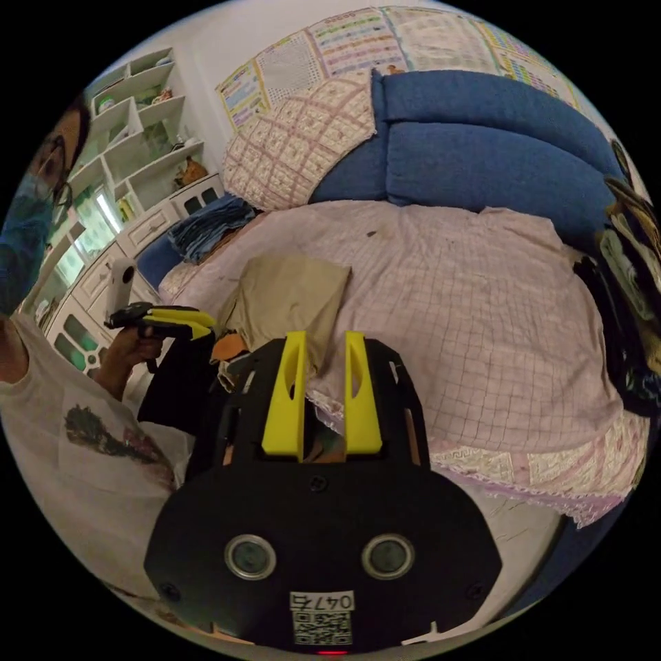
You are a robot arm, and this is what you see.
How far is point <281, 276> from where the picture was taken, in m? 0.467
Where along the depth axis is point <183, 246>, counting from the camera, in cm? 82.5
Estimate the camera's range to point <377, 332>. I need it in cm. 33.3
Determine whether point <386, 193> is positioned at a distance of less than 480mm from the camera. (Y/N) N
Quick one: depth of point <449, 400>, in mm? 237
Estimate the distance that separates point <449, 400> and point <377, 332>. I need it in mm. 161
